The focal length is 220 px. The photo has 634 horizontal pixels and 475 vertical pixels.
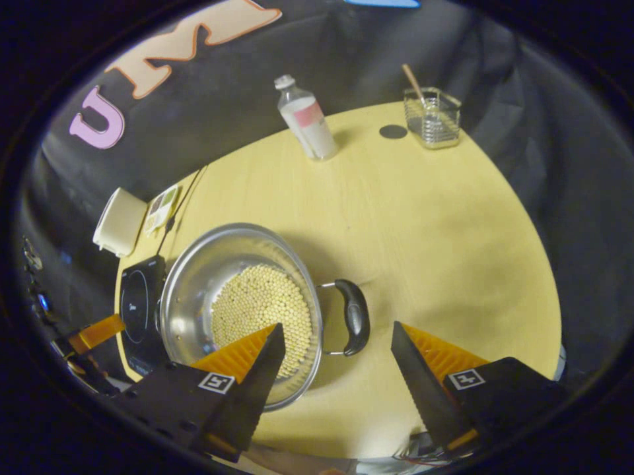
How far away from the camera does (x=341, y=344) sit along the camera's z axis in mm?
222

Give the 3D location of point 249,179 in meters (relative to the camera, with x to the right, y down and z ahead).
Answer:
(-0.151, -0.144, 0.437)

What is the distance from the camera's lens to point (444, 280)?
213mm

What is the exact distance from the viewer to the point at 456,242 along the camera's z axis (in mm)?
226

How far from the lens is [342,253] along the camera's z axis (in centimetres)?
27.7

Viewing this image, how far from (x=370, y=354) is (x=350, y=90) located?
1.923 feet

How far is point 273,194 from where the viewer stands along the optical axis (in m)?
0.38

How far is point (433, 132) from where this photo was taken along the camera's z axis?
26.8 centimetres

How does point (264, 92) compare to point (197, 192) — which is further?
point (197, 192)

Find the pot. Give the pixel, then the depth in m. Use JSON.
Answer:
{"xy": [197, 297], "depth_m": 0.317}

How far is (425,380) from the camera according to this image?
0.217ft

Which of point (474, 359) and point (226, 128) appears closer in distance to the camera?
point (474, 359)

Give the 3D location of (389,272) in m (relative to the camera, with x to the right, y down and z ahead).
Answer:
(0.087, 0.048, 0.243)

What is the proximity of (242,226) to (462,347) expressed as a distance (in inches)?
12.58

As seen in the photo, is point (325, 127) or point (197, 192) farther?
point (197, 192)

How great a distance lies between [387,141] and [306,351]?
411 mm

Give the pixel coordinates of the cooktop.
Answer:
(135, 310)

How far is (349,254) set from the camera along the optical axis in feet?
0.90

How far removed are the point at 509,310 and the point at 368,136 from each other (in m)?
0.41
